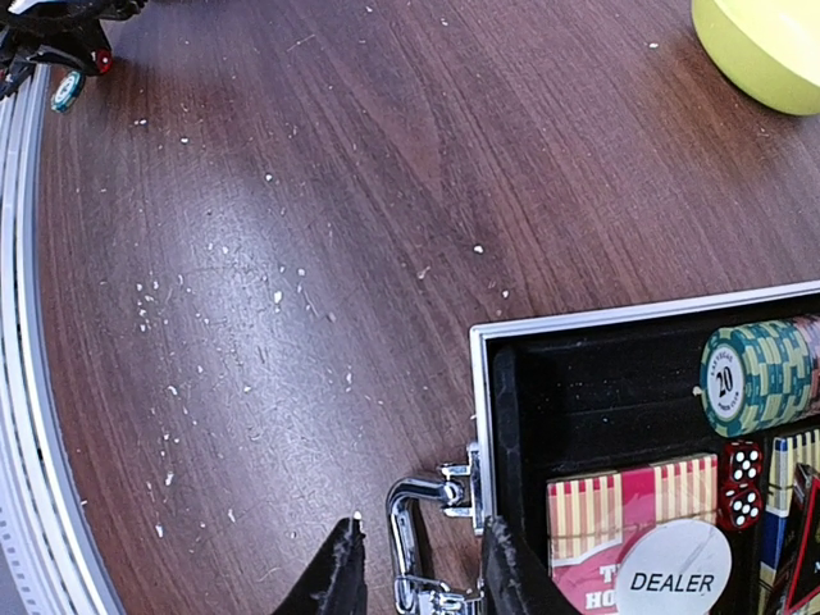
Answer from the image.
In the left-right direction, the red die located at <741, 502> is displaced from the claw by 122 millimeters right.
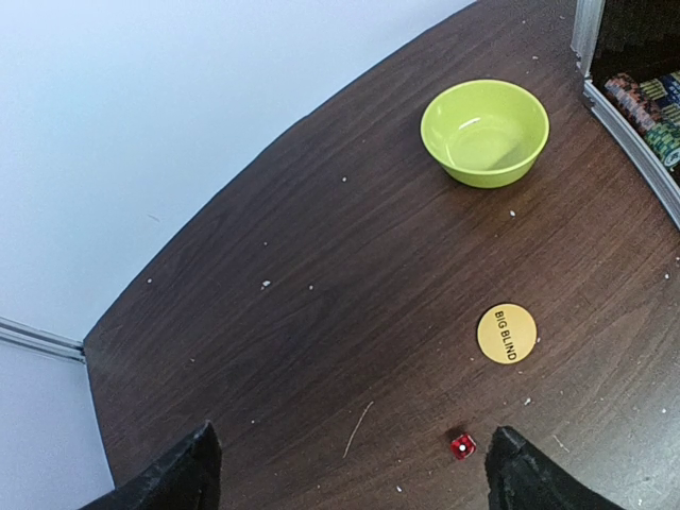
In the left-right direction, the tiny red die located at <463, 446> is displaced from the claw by 82 millimeters right.
